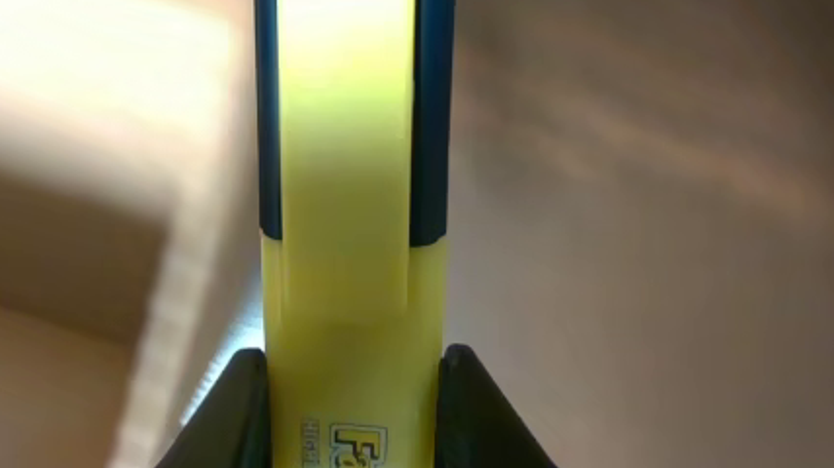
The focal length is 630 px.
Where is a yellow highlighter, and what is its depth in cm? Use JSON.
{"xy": [355, 24], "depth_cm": 7.2}
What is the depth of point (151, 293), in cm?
24.0
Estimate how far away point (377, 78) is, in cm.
7.3
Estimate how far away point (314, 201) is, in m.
0.077
